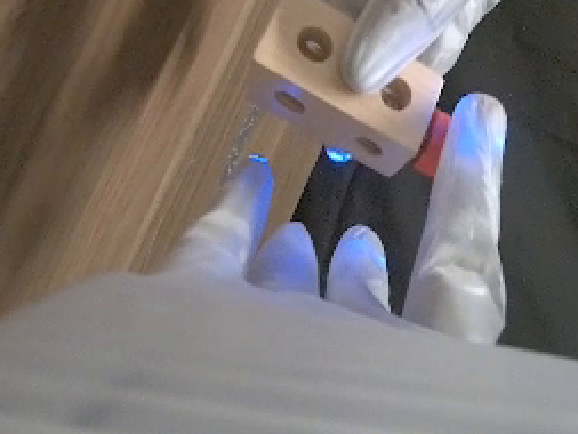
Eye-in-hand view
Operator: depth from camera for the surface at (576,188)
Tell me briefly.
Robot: It's roughly 60.7 centimeters from the lens.
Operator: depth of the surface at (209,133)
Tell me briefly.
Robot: 37.1 centimeters or so.
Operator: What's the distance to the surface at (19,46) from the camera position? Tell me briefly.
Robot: The surface at (19,46) sits about 21.4 centimeters away.
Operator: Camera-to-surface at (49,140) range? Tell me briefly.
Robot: Depth: 24.5 centimeters.
